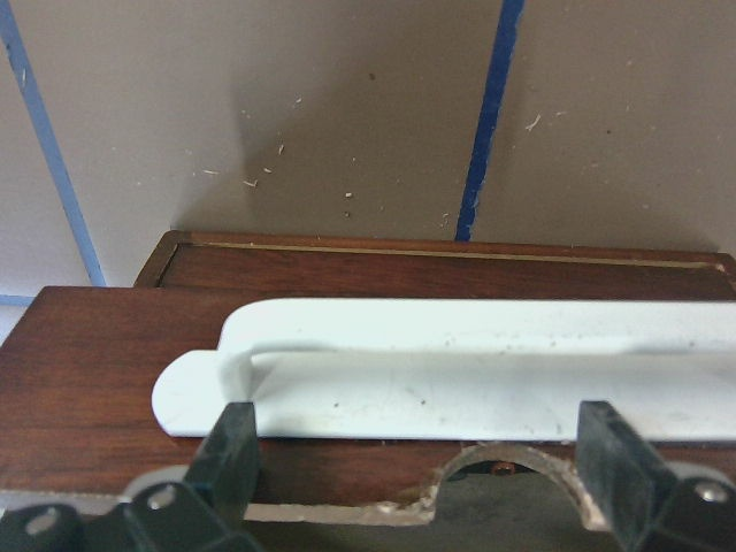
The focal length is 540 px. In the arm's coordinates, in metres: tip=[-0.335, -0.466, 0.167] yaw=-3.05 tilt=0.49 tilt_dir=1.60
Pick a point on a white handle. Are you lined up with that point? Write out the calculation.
White handle: at (461, 329)
Going straight down, the gripper lands at: (415, 370)
Offset right in the image ≈ 0.012 m
Offset up in the image ≈ 0.025 m
Image right, in the arm's axes = (cos(yaw), sin(yaw)) = (cos(-3.05), sin(-3.05)) = (-0.996, -0.091)
Image up, in the arm's axes = (-sin(yaw), cos(yaw)) = (0.091, -0.996)
Move = offset right · image right + offset up · image up = 0.012 · (-0.996, -0.091) + 0.025 · (0.091, -0.996) = (-0.010, -0.026) m
New position = tip + move = (-0.335, -0.466) + (-0.010, -0.026) = (-0.345, -0.492) m
Length of the move = √((-0.010)² + (-0.026)²) = 0.028 m
Lined up (within 0.02 m)? 0.028 ≥ 0.02, so no
